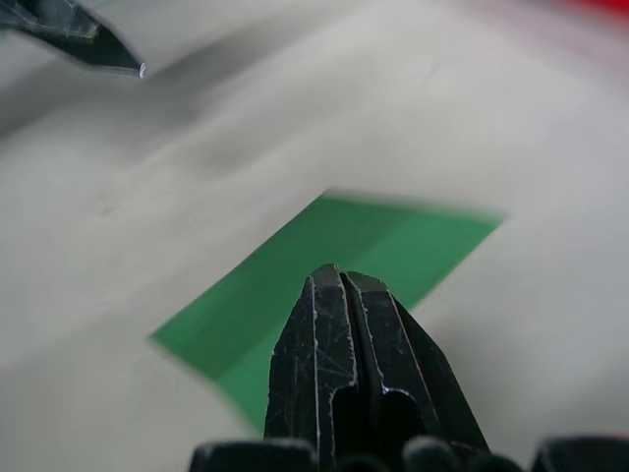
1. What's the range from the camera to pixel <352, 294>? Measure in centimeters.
8 centimeters
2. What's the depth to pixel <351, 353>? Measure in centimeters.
6 centimeters
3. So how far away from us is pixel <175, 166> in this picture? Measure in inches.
9 inches
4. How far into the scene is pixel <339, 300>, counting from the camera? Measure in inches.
3 inches
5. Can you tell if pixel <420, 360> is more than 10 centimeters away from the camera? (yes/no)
no
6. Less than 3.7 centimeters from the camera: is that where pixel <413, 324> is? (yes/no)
no
